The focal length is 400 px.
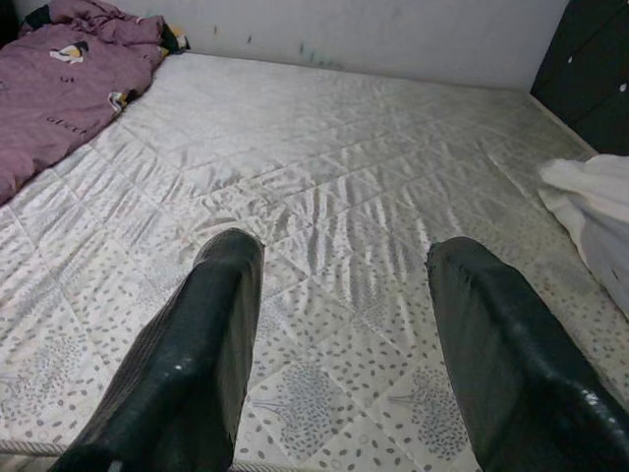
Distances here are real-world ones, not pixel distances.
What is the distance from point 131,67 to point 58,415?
100.2cm

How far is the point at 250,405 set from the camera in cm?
44.3

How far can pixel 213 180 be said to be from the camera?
78.6cm

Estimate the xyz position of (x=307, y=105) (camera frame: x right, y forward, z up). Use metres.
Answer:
(-0.019, 1.130, 0.357)

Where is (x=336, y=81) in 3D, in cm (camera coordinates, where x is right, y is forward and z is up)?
(7.5, 132.4, 50.1)

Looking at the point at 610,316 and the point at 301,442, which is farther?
the point at 610,316

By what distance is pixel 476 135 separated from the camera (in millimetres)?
1096

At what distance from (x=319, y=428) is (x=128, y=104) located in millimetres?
927

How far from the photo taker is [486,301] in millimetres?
71

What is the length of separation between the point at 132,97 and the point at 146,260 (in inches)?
24.76

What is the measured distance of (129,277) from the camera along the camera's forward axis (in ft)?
1.869

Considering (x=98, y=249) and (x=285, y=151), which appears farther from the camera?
(x=285, y=151)

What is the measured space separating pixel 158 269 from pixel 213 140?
42.3cm

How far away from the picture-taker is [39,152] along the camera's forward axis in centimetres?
77.4

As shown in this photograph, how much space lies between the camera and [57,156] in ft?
2.580

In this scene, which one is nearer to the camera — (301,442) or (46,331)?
(301,442)

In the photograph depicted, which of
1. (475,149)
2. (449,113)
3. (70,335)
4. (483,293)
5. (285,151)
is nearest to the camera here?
(483,293)

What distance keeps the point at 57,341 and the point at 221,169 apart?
1.457 ft

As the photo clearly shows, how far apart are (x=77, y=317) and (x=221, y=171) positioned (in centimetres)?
39.9

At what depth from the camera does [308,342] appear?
1.688 ft

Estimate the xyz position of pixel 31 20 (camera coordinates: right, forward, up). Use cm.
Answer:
(-90.1, 128.3, 67.8)

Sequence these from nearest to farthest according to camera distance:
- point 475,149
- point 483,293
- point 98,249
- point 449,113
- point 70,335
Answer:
point 483,293
point 70,335
point 98,249
point 475,149
point 449,113

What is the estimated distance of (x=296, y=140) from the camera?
0.957 m
